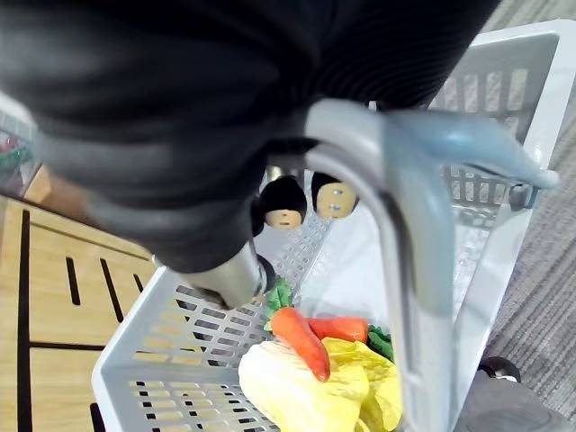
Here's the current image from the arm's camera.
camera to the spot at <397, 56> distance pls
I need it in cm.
5.8
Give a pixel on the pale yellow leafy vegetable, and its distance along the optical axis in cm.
<306, 388>, 26.2cm
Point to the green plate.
not in this picture
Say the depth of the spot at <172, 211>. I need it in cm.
6.1
